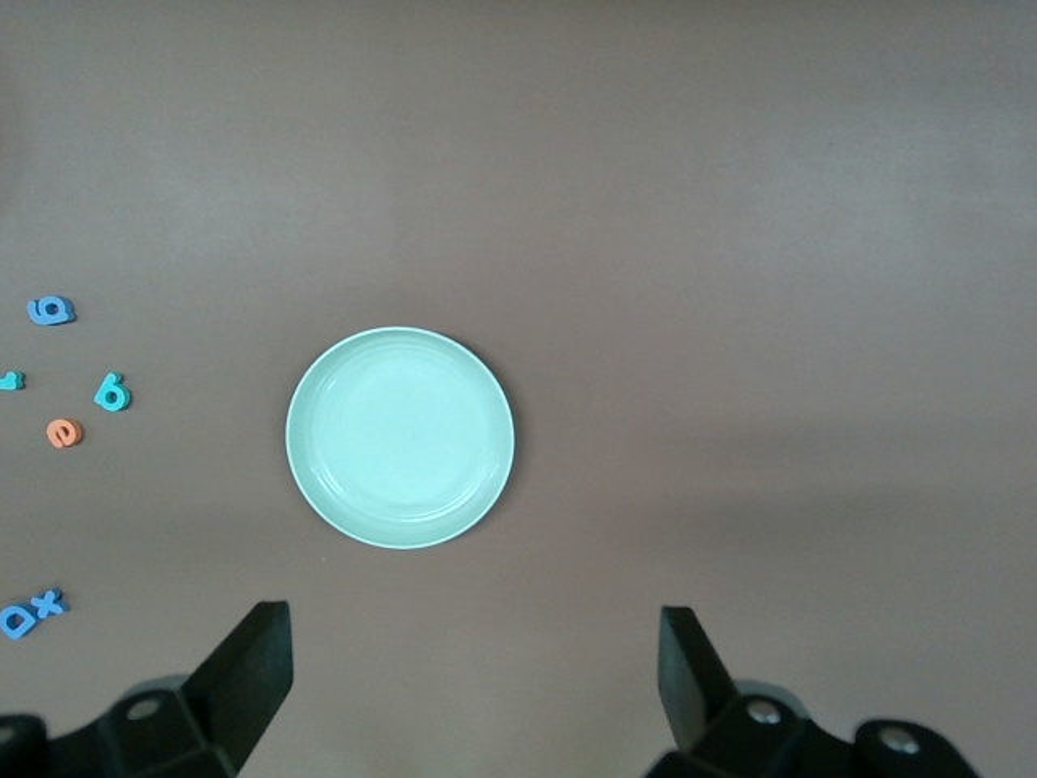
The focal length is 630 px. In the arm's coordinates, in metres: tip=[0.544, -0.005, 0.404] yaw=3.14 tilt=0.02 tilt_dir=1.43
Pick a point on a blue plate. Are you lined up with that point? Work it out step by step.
Blue plate: at (401, 428)
Going straight down, the gripper lands at: (506, 402)
Gap right in the image: about -0.096 m
Gap up in the image: about -0.025 m
Image right, in the arm's axes = (cos(yaw), sin(yaw)) = (cos(3.14), sin(3.14)) = (-1.000, 0.002)
Image up, in the arm's axes = (-sin(yaw), cos(yaw)) = (-0.002, -1.000)
Move = gap right * image right + gap up * image up = -0.096 * (-1.000, 0.002) + (-0.025) * (-0.002, -1.000) = (0.096, 0.025) m
Target = tip + move = (0.544, -0.005) + (0.096, 0.025) = (0.640, 0.020) m
Length of the move = sqrt(0.096^2 + 0.025^2) = 0.099 m
Lined up (within 0.02 m)? 0.099 >= 0.02, so no
